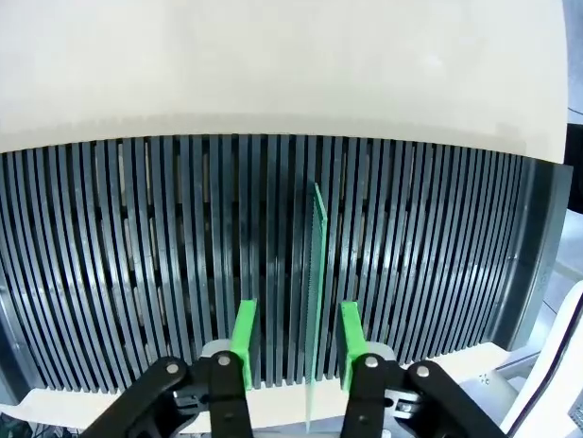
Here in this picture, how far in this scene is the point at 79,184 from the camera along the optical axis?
0.164m

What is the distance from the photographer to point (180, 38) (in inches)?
6.89

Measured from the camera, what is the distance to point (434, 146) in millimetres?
209

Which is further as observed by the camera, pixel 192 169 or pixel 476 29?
pixel 476 29

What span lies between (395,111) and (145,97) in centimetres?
16.3

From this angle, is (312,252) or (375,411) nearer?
(375,411)

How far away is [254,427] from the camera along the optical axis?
0.269 m

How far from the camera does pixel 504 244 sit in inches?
9.67

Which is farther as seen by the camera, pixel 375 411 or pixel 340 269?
pixel 340 269

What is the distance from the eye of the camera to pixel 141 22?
0.544 ft

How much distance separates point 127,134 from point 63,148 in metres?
0.041

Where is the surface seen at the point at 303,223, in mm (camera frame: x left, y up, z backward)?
(-7, -3, -202)

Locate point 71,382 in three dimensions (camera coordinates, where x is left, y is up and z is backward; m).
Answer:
(0.165, -0.121, -0.193)

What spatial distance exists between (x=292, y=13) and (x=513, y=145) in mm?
216

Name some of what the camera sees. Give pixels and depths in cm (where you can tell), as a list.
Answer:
- slotted rack [133,255]: 18.1 cm
- BCB [319,265]

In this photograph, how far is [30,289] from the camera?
0.170 meters

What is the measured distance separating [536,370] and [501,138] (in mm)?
405

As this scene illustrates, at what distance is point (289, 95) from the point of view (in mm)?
201
